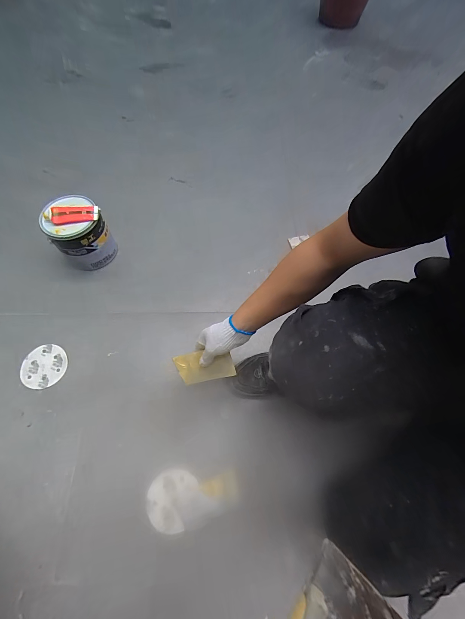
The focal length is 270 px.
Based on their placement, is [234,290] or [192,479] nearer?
[192,479]

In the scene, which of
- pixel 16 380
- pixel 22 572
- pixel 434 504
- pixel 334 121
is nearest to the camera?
pixel 434 504

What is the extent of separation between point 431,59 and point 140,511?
211.4cm

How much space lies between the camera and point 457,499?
0.41 m

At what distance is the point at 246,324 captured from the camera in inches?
21.17

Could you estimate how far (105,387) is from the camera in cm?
72.4

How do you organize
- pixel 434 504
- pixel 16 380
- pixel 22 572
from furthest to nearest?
pixel 16 380 → pixel 22 572 → pixel 434 504

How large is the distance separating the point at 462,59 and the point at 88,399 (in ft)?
6.88

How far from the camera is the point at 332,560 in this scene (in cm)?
19.2

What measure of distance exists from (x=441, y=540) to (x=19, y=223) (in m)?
1.40

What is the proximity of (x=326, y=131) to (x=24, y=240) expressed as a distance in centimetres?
130.5

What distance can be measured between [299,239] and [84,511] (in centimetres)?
93.1

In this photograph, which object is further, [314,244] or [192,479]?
[192,479]

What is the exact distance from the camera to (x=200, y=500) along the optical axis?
61.1 cm

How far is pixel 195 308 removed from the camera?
0.85m

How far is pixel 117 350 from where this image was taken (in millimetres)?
771

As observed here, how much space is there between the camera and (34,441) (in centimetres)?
66.2

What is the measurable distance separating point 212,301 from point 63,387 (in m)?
0.47

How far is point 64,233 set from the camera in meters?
0.78

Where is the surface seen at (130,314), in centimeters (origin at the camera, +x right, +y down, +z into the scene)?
(-30.9, 1.4, 82.7)

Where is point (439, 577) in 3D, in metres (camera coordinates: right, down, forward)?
(0.324, 0.420, 0.430)

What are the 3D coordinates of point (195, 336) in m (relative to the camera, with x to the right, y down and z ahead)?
(-0.108, 0.080, 0.803)

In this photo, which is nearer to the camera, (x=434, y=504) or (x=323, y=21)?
(x=434, y=504)
